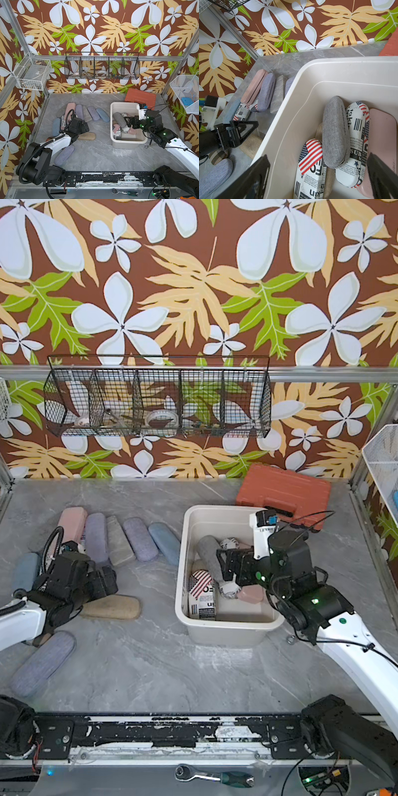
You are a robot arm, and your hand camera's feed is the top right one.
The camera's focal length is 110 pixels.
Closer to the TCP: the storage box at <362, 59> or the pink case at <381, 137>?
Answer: The storage box is nearest.
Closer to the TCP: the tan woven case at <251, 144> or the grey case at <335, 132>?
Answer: The grey case is nearest.
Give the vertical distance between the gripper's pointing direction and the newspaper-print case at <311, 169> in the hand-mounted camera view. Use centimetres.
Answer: Approximately 13 cm down.
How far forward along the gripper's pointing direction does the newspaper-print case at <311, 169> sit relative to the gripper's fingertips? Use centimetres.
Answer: 8 cm.
